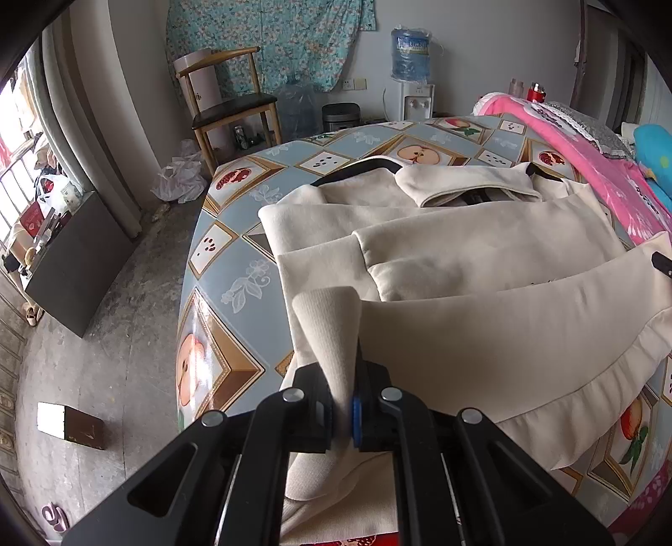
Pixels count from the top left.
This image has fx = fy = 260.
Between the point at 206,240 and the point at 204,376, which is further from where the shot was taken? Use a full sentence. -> Between the point at 204,376 and the point at 206,240, the more distant from the lens is the point at 206,240.
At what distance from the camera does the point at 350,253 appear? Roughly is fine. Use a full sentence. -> From where the picture was taken, the point at 350,253 is about 0.21 m away.
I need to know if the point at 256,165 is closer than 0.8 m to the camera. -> Yes
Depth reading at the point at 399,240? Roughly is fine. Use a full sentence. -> The depth of the point at 399,240 is 0.22 m.
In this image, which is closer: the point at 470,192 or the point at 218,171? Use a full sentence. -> Of the point at 470,192 and the point at 218,171, the lower depth value goes to the point at 470,192.
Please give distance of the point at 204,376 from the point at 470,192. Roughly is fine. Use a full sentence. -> A string stretched from the point at 204,376 to the point at 470,192 would measure 0.34 m.
